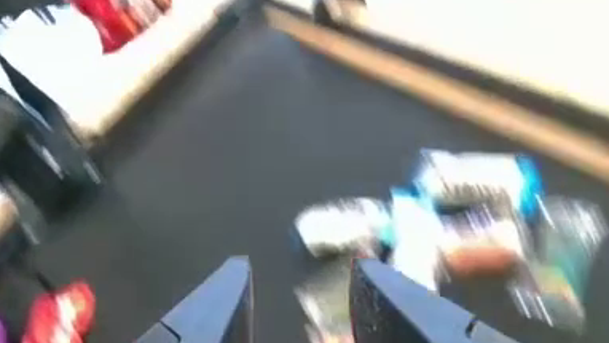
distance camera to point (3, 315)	57.7 centimeters
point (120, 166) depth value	64.2 centimeters
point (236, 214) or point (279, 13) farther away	Point (279, 13)
